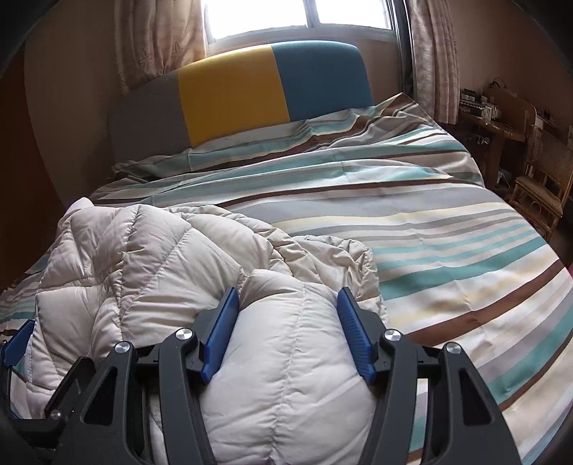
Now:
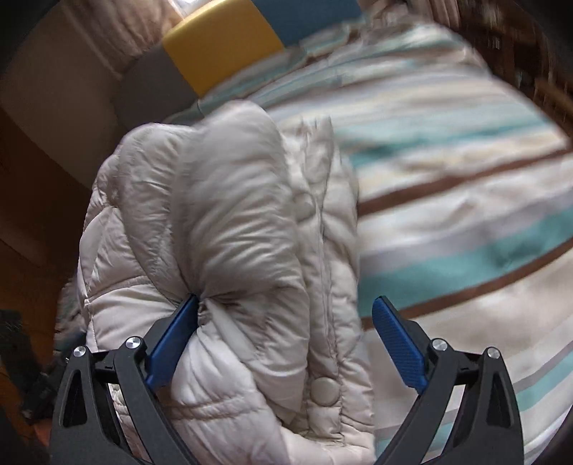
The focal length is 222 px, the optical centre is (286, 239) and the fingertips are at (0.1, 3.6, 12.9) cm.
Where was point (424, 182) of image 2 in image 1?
[448, 322]
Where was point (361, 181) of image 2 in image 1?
[389, 318]
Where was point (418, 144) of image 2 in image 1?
[441, 281]
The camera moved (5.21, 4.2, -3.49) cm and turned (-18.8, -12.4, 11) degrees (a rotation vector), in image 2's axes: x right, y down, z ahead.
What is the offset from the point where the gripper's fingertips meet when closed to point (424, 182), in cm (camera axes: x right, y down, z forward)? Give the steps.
In image 1: (448, 322)
Lens distortion: too large to triangulate
Depth ≈ 14.5 cm
Right of the camera ≈ 10.7 cm
Down from the camera ≈ -4.4 cm
From the fingertips = (right, down, depth) - fingertips = (10.7, -4.4, 14.5) - (0.1, 3.6, 12.9) = (10.6, -8.0, 1.6) cm
Between the fingers? no
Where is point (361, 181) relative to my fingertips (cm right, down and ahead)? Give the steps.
In image 1: (389, 318)
Lens distortion: too large to triangulate
Depth ≈ 17.4 cm
Right of the camera ≈ 6.2 cm
Down from the camera ≈ -4.9 cm
From the fingertips = (right, down, depth) - fingertips = (6.2, -4.9, 17.4) - (0.1, 3.6, 12.9) = (6.1, -8.5, 4.5) cm
Between the fingers? no
